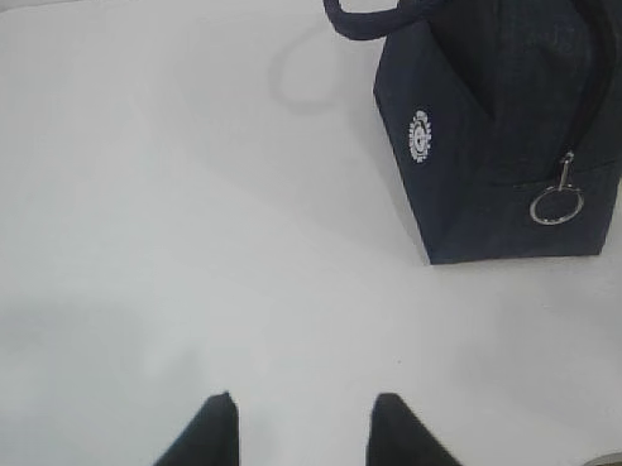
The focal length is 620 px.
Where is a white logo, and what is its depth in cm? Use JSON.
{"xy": [421, 125], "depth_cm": 44.1}
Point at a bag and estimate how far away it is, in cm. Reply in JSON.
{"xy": [516, 96], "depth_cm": 34.2}
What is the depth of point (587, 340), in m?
0.404
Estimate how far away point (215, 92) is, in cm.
58.6
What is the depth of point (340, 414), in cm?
38.6
